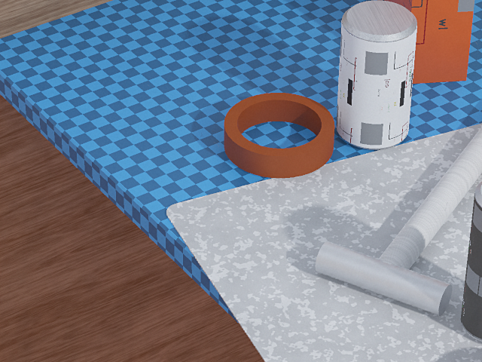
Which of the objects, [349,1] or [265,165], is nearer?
[265,165]

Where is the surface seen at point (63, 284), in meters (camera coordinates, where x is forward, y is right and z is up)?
(2.005, -0.197, -0.115)

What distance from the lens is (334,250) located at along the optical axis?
1475mm

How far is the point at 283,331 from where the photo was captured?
4.705 ft

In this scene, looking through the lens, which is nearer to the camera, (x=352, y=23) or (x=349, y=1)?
(x=352, y=23)

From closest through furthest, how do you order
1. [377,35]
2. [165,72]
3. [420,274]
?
[420,274] < [377,35] < [165,72]

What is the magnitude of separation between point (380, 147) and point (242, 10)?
27.3 cm

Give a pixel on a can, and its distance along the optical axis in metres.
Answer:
(376, 74), 1.578 metres

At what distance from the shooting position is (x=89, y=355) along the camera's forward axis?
2.090 m

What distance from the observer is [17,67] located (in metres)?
1.735

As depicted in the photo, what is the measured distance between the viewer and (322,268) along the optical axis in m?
1.476

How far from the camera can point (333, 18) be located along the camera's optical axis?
1813 mm

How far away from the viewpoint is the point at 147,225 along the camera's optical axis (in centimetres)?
156.7

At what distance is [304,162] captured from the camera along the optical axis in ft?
5.222

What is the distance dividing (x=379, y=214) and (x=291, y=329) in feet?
0.554

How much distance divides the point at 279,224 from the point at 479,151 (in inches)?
7.63

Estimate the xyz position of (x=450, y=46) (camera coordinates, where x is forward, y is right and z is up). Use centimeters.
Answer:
(169.9, 19.7, 12.6)

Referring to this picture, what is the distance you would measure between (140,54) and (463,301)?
18.94 inches
